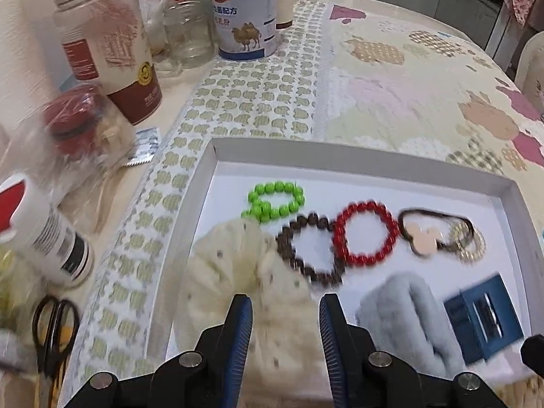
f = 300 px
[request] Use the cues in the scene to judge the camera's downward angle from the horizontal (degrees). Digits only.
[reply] 55
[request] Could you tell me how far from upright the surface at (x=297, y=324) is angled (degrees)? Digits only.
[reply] 77
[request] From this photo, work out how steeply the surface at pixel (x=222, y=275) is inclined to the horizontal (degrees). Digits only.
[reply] 17
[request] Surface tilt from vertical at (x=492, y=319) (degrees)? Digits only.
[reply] 80
